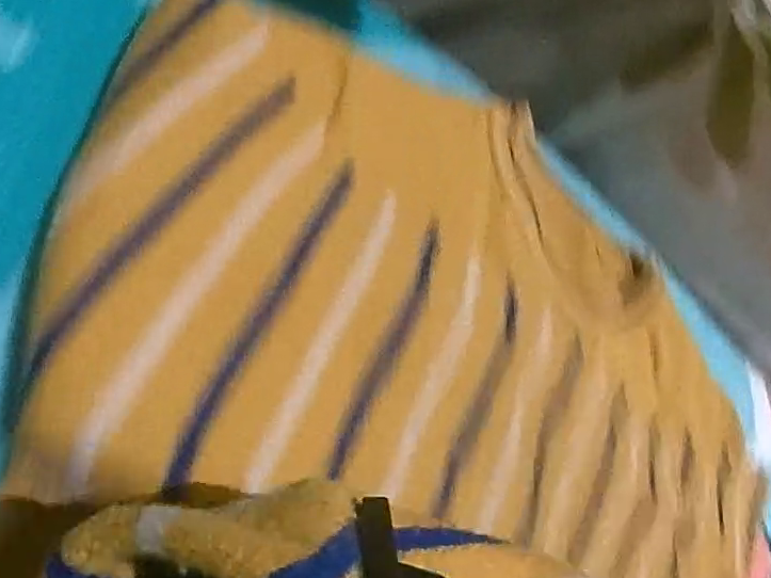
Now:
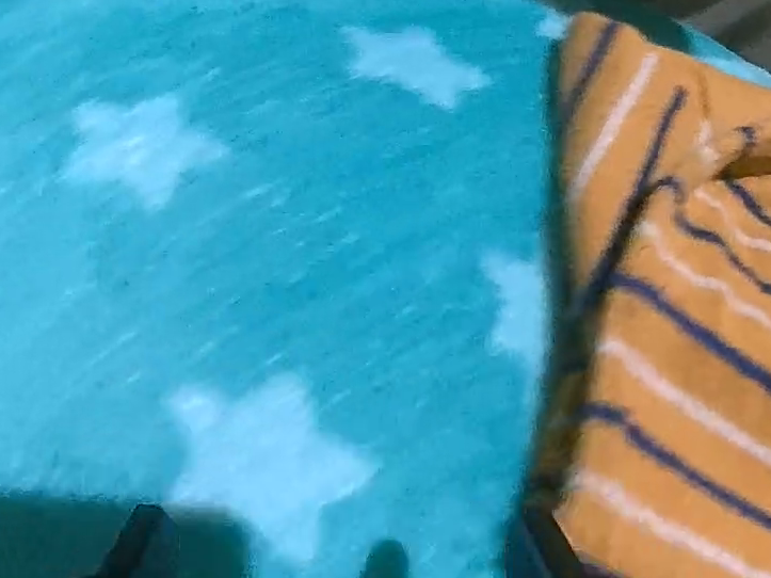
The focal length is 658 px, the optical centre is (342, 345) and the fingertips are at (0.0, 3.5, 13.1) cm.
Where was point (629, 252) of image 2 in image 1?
[110, 289]
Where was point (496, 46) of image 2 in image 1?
[68, 8]
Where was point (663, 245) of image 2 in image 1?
[166, 283]
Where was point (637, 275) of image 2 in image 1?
[101, 326]
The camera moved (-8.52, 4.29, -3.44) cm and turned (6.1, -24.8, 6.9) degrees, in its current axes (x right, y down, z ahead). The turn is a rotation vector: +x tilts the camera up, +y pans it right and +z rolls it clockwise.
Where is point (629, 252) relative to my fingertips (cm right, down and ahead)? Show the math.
Same point in image 1: (110, 289)
Lens distortion: too large to triangulate
Depth: about 19.5 cm
Right of the camera: about 9.2 cm
Down from the camera: about -3.0 cm
From the fingertips = (right, down, depth) - fingertips = (9.2, -3.0, 19.5) - (0.0, 3.5, 13.1) = (9.2, -6.5, 6.4) cm
Between the fingers? no
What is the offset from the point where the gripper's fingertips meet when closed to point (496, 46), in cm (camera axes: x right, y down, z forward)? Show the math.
Same point in image 1: (68, 8)
Lens distortion: too large to triangulate
Depth: about 26.9 cm
Right of the camera: about 6.9 cm
Down from the camera: about -13.5 cm
From the fingertips = (right, down, depth) - fingertips = (6.9, -13.5, 26.9) - (0.0, 3.5, 13.1) = (6.9, -17.0, 13.8) cm
Between the fingers? no
